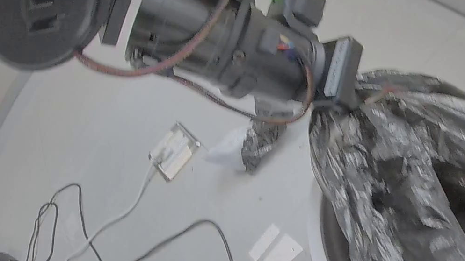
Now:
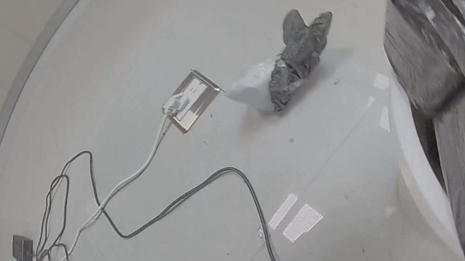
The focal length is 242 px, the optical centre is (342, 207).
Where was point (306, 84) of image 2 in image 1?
[274, 148]
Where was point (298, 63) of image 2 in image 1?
[267, 132]
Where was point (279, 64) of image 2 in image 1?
[250, 133]
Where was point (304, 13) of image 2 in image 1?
hidden
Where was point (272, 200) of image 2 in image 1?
[242, 251]
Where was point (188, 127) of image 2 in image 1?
[171, 177]
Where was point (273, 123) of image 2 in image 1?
[245, 181]
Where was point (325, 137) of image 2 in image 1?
[289, 197]
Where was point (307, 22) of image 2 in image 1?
hidden
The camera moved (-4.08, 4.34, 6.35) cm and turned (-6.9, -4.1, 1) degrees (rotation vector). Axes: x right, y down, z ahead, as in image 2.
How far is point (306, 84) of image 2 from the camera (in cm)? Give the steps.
In image 1: (274, 148)
Lens distortion: too large to triangulate
Estimated depth ≈ 40.6 cm
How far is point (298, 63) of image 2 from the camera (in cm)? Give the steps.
In image 1: (267, 132)
Lens distortion: too large to triangulate
Estimated depth ≈ 34.9 cm
